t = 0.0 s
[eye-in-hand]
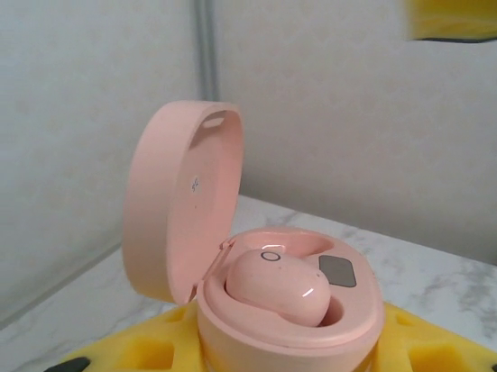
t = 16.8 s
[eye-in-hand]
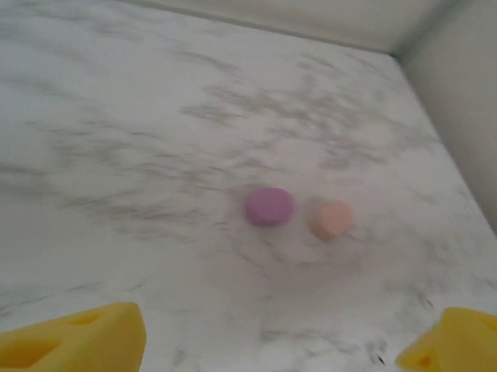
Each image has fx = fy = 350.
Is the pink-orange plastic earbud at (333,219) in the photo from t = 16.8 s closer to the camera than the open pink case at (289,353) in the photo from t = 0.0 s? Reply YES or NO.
NO
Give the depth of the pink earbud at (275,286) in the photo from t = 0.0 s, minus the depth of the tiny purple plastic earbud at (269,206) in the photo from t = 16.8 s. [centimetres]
-32.8 cm
